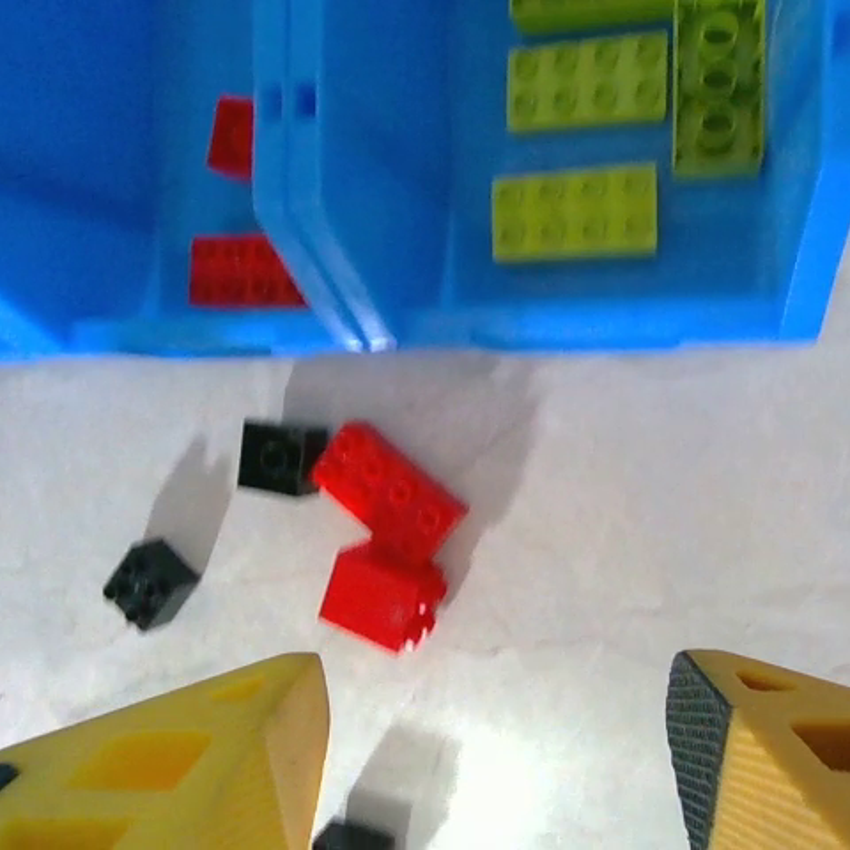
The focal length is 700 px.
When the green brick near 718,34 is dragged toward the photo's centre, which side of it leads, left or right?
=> left
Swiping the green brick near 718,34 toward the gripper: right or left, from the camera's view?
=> left
